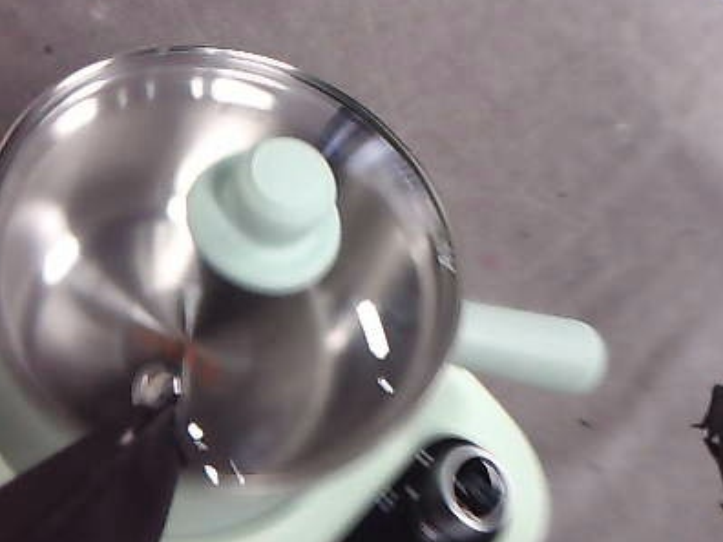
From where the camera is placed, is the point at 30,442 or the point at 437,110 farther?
the point at 437,110

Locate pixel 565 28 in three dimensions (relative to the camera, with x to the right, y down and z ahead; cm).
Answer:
(16.4, -19.6, 64.6)

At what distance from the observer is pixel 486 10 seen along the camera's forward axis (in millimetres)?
619

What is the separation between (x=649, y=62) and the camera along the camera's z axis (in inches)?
26.43

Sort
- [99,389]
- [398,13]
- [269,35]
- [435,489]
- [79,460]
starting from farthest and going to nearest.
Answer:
[398,13], [269,35], [435,489], [99,389], [79,460]

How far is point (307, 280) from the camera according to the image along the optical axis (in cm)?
26.3

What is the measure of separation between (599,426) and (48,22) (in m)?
0.384

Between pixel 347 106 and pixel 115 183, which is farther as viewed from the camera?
pixel 347 106

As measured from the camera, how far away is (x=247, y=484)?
24.6 centimetres

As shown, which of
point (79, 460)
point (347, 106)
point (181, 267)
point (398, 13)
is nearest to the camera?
point (79, 460)

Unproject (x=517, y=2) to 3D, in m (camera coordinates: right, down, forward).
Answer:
(0.123, -0.213, 0.637)

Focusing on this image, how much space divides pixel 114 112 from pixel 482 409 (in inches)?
8.34

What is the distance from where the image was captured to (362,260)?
1.004 feet

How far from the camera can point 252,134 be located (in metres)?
0.309

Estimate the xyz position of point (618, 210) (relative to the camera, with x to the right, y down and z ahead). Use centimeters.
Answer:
(18.2, -4.2, 57.4)

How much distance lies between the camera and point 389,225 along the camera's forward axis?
1.031 feet

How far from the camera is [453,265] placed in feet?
1.020

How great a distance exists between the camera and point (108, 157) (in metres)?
0.285

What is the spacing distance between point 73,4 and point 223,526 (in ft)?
1.017

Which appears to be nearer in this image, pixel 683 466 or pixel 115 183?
pixel 115 183

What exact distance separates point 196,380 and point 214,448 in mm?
22

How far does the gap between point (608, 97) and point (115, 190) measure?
17.82 inches

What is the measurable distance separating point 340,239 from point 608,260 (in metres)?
0.301
